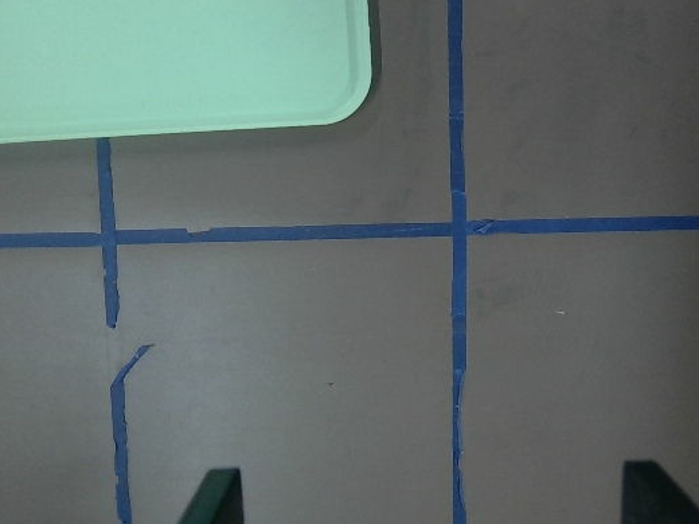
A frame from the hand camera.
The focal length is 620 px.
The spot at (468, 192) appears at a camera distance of 0.433 m.
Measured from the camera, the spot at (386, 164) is 0.433 m away.
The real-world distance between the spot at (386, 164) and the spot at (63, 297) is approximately 0.245 m.
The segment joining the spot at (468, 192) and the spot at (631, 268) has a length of 0.129 m.
